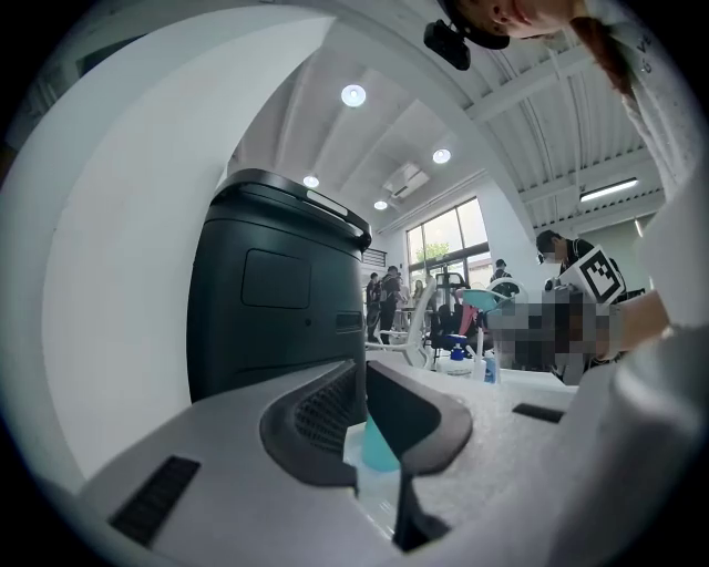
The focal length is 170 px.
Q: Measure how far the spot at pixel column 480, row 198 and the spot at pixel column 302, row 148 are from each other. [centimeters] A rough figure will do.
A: 504 centimeters.
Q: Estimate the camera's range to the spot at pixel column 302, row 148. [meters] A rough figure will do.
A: 3.85 meters.
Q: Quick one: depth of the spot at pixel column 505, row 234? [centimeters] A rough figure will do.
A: 311 centimeters.
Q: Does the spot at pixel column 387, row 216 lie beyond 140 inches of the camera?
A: Yes.
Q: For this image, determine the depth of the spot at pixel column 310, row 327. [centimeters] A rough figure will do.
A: 39 centimeters.
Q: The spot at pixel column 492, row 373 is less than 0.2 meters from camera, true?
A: No.
